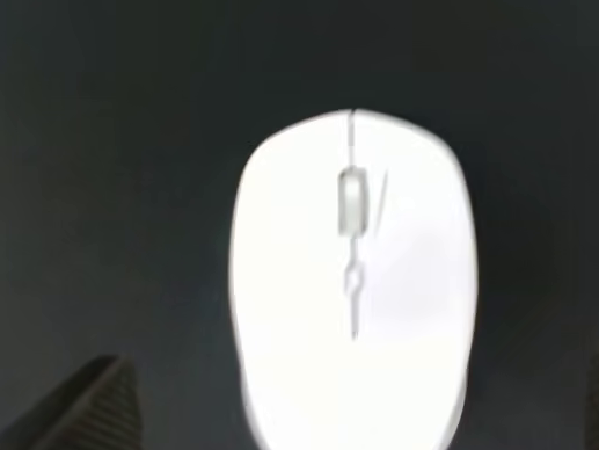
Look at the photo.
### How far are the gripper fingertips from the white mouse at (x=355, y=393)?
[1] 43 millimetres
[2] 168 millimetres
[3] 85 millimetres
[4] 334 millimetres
[3] 85 millimetres

